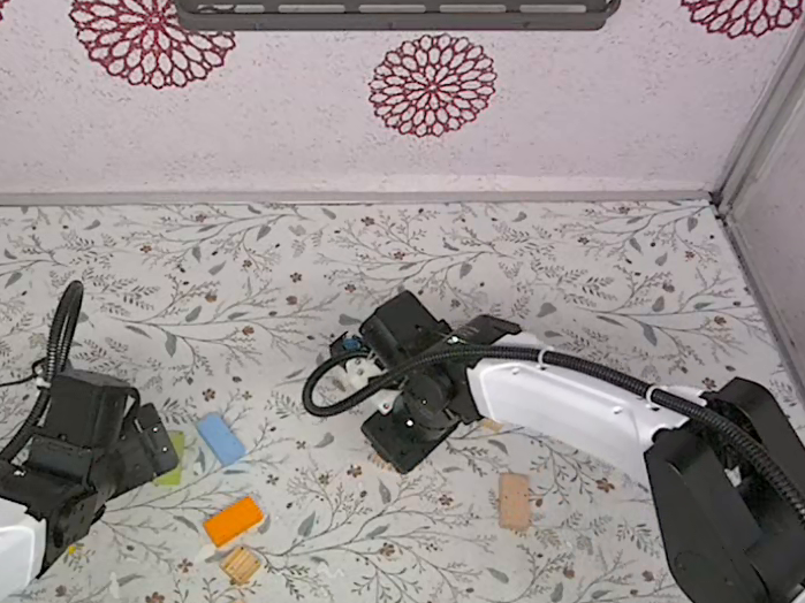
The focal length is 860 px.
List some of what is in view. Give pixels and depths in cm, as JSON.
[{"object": "natural wood block", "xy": [241, 565], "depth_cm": 88.4}, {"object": "orange wood block", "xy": [223, 526], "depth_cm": 92.2}, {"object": "blue wood block", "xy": [225, 442], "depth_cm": 98.3}, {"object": "long natural wood block", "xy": [514, 487], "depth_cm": 94.8}]
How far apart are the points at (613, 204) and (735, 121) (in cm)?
19.3
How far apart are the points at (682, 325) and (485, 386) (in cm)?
56.4
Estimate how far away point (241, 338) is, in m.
1.085
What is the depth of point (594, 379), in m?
0.600
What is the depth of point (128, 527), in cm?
92.9
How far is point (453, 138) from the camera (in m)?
1.225
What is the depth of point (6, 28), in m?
1.067
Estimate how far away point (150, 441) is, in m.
0.825
